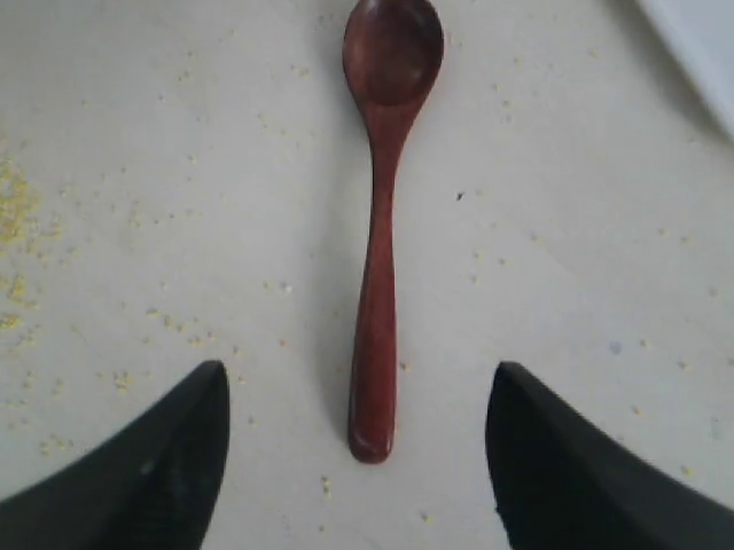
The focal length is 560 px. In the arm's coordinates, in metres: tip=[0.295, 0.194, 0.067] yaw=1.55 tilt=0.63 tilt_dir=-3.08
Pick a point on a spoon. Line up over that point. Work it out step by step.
Spoon: pixel (393, 37)
Spot straight below the gripper: (369, 403)
Error right in the image ≈ 0.007 m
Error up in the image ≈ 0.139 m
Image right, in the arm's axes = (cos(yaw), sin(yaw)) = (cos(1.55), sin(1.55)) = (0.021, 1.000)
Image up, in the arm's axes = (-sin(yaw), cos(yaw)) = (-1.000, 0.021)
Move = error right × image right + error up × image up = 0.007 × (0.021, 1.000) + 0.139 × (-1.000, 0.021) = (-0.139, 0.010) m
Target = tip + move = (0.295, 0.194) + (-0.139, 0.010) = (0.156, 0.204) m
Distance to move = √((-0.139)² + 0.010²) = 0.139 m
Lined up already (within 0.02 m)? 0.139 ≥ 0.02, so no
